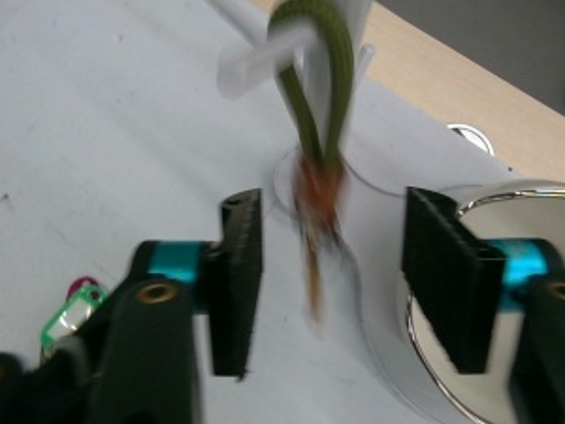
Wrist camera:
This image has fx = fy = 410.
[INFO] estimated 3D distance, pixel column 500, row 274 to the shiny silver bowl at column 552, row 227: 6 inches
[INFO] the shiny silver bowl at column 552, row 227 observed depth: 8 inches
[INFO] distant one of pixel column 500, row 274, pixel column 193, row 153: pixel column 193, row 153
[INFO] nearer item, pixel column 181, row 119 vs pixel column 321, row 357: pixel column 321, row 357
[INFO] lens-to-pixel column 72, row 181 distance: 12 inches
